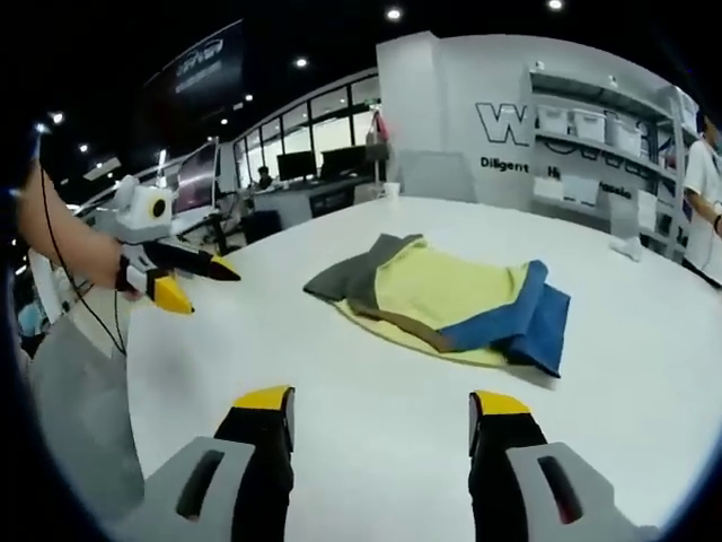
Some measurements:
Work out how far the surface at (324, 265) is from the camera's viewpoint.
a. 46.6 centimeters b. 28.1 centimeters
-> a
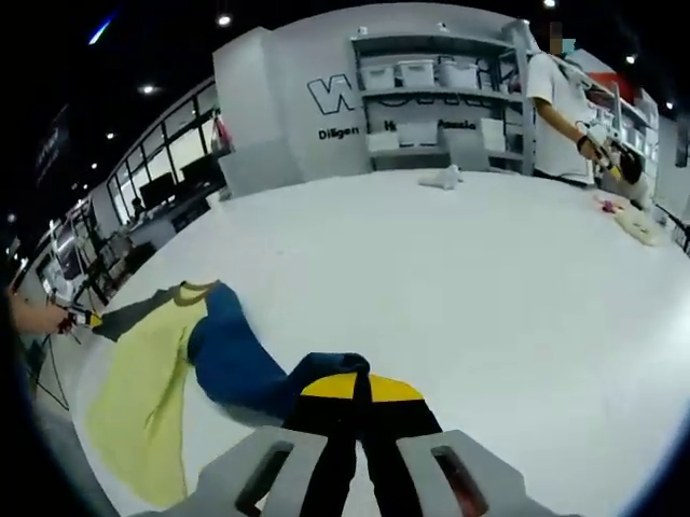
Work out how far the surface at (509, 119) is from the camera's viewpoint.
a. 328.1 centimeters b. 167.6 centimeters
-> b
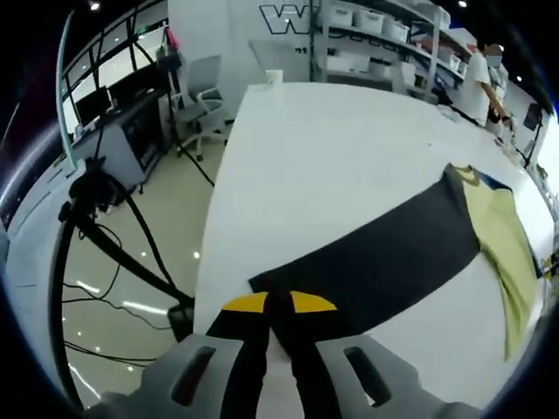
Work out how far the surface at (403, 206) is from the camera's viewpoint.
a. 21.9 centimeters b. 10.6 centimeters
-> a
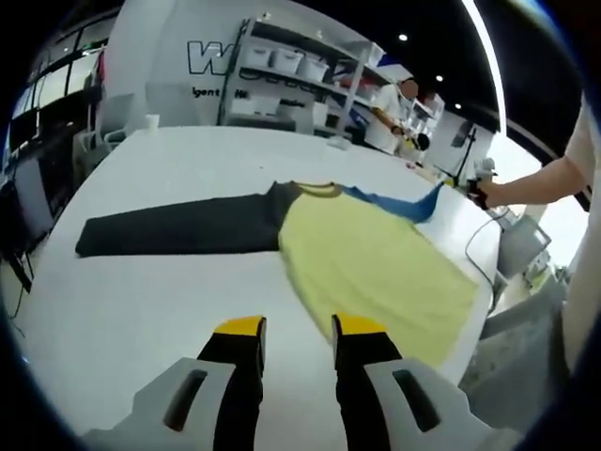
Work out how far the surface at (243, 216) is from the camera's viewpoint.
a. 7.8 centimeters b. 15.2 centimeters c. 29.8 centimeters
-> c
